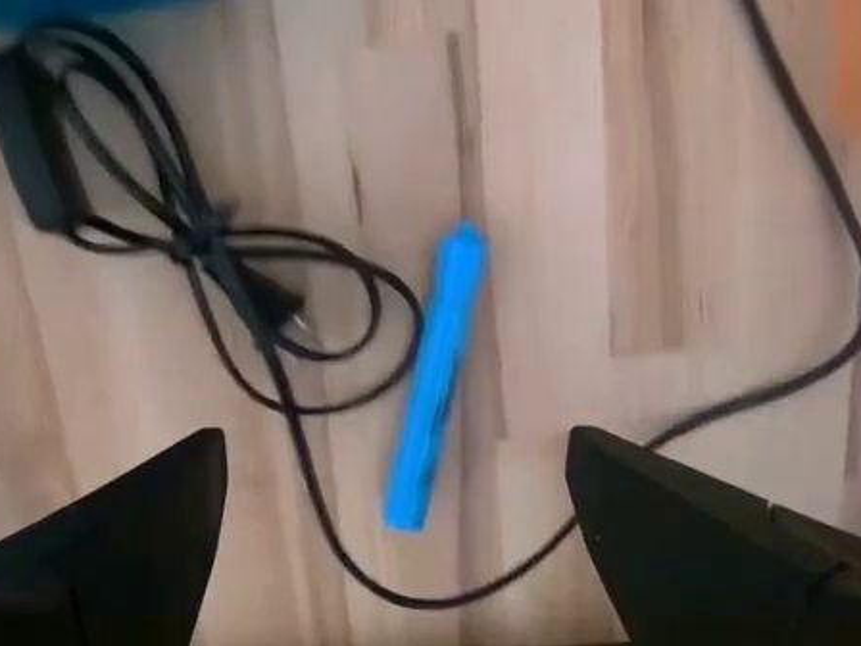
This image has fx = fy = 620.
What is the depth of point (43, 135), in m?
0.202
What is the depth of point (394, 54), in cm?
22.1
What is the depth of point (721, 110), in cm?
22.0
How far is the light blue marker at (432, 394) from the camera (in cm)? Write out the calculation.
True span: about 12.3 cm
Endpoints: (403, 529), (470, 221)
Apparent span = sqrt((470 - 403)^2 + (529 - 221)^2) = 315 px
Depth = focal length * true span / apparent span = 620 * 12.3 / 315 = 24.2 cm
